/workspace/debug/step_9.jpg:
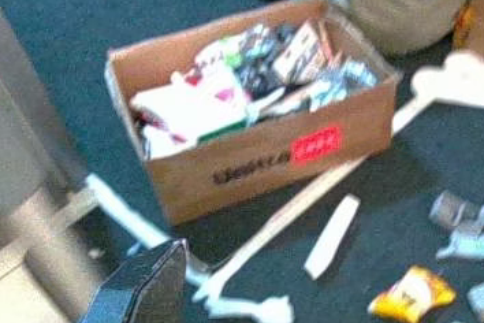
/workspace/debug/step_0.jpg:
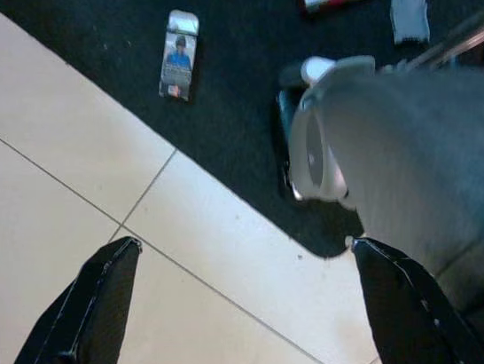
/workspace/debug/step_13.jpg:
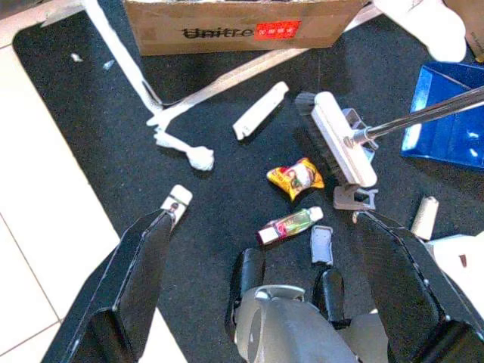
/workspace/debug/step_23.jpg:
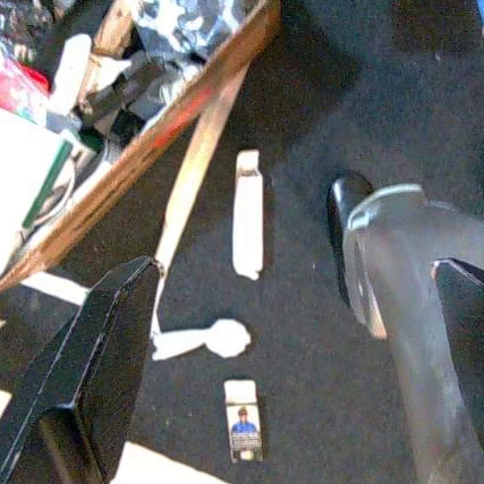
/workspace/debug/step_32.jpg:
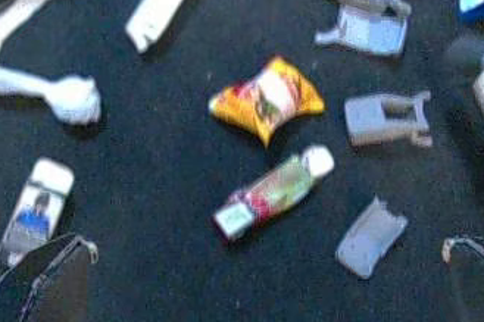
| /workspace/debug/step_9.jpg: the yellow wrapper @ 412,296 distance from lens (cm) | 87.0 |
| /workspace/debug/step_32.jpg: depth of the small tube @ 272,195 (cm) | 68.3 |
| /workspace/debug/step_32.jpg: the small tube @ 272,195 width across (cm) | 4.9 |
